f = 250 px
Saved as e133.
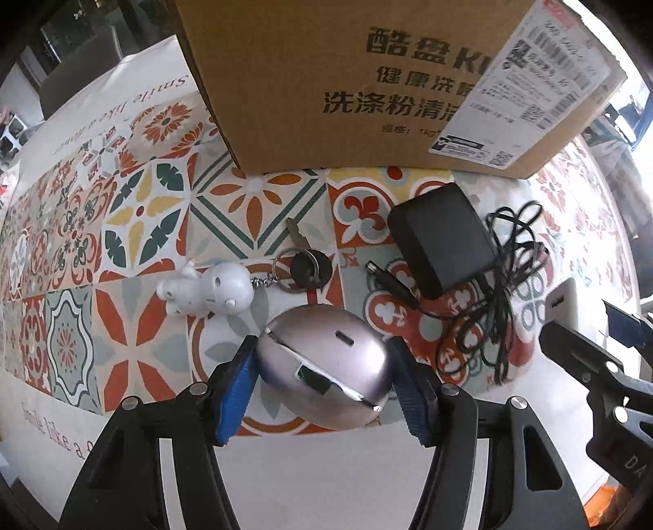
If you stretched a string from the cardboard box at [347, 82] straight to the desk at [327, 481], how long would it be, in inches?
7.8in
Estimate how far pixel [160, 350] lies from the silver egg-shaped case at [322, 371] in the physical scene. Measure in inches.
4.0in
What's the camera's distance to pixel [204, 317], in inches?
5.0in
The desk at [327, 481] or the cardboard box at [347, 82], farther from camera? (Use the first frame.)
The desk
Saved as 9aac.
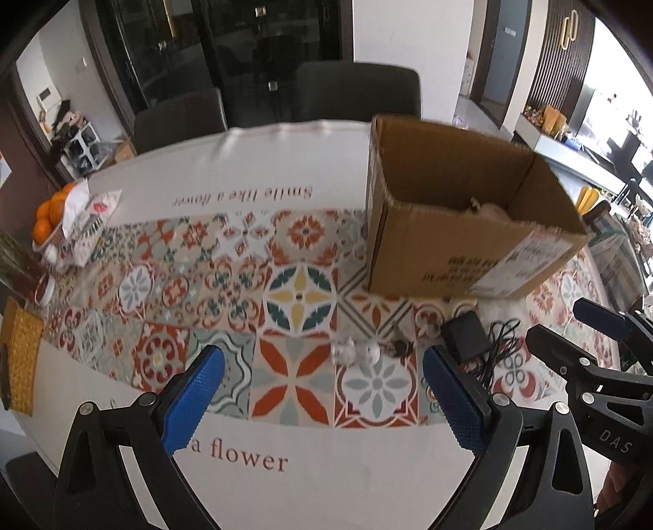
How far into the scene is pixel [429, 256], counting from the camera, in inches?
8.2in
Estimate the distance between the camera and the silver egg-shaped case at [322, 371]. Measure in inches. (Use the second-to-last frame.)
3.6in
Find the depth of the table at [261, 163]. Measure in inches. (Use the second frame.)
17.2in
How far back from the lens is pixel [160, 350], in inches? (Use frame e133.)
4.8in
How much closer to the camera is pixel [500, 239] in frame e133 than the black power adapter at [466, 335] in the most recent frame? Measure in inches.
3.5in
